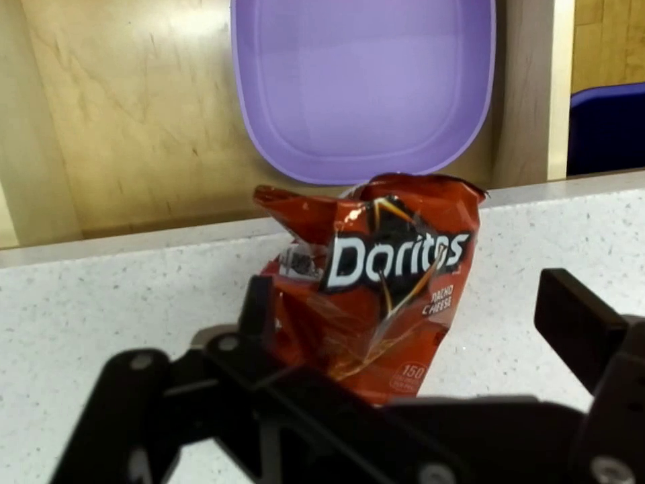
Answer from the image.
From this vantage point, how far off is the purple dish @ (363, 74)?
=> I'd say 0.373 meters.
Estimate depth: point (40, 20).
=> Looks like 0.353 meters.
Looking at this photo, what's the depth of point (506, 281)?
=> Around 0.281 meters.
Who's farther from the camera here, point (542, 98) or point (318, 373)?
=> It would be point (542, 98).
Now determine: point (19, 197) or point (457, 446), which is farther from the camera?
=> point (19, 197)
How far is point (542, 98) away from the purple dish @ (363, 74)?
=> Around 0.126 meters.
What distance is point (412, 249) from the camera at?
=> Roughly 0.184 meters.
